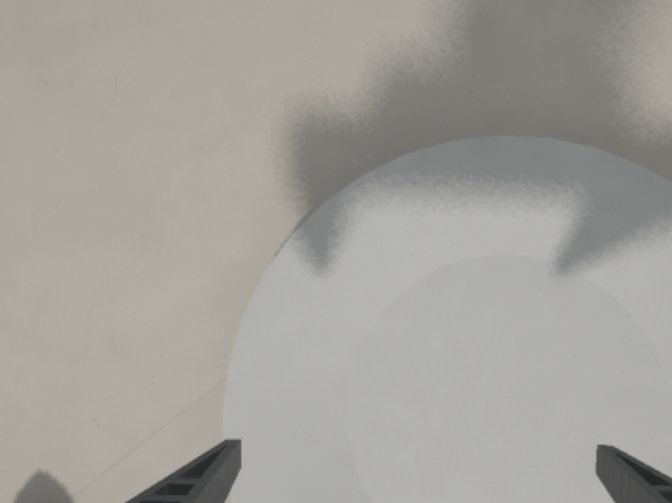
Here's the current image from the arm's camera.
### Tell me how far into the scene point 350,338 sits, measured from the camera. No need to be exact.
29cm

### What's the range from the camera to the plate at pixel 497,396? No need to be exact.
27cm

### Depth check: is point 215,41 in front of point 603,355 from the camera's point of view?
no

